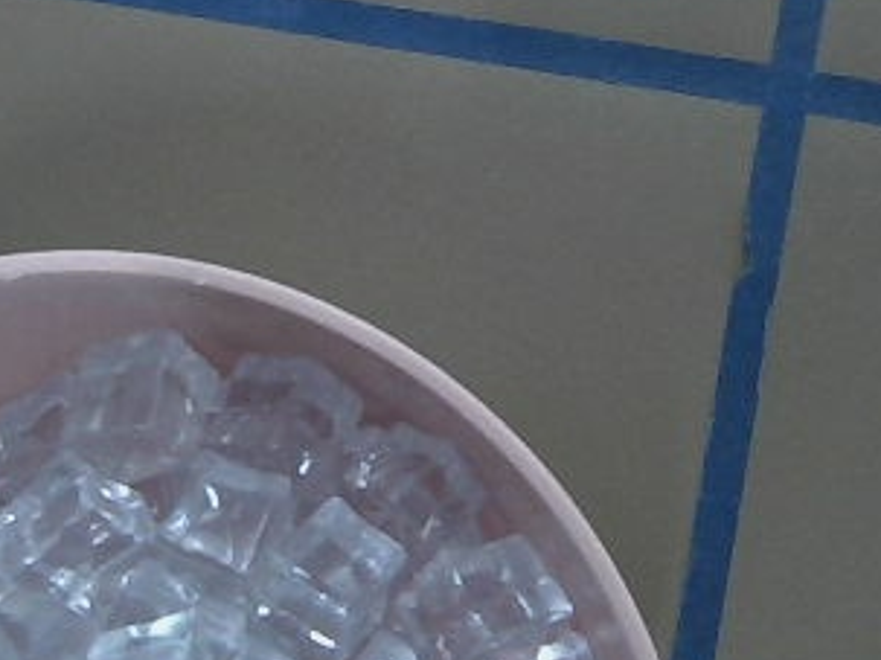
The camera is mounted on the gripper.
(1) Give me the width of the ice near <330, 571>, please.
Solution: 2.6 centimeters
